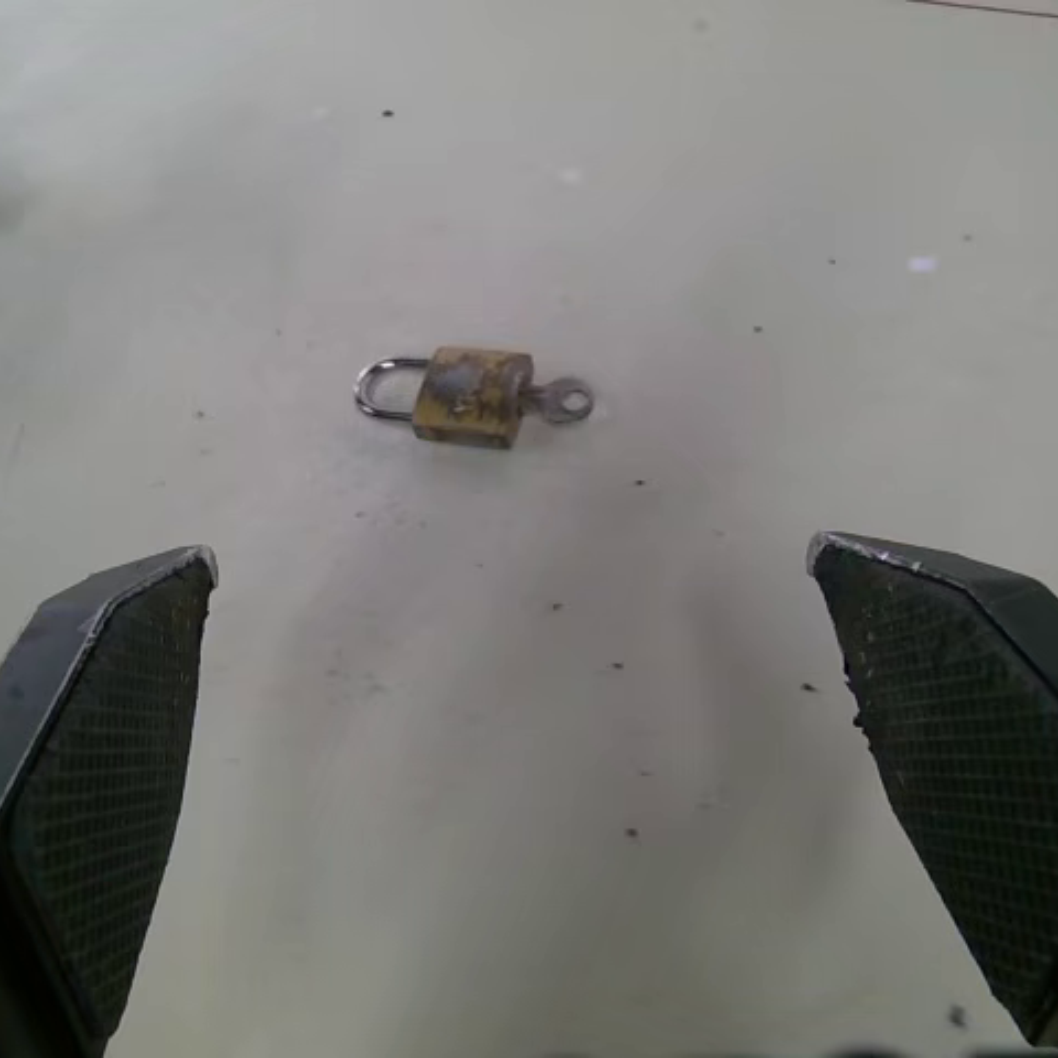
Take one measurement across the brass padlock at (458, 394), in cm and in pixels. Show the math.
Physical size ≈ 5.4 cm
Endpoints: (356, 383), (590, 409)
Apparent size = √((590 − 356)² + (409 − 383)²) = 235 px
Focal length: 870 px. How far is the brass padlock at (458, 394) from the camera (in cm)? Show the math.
Depth = focal length × physical size ÷ apparent size = 870 × 5.4 ÷ 235 = 20.0 cm
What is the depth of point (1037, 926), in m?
0.066
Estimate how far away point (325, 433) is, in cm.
19.9
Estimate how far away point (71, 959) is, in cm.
6.3
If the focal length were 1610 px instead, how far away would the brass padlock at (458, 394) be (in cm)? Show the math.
Depth = focal length × physical size ÷ apparent size = 1610 × 5.4 ÷ 235 = 37.0 cm
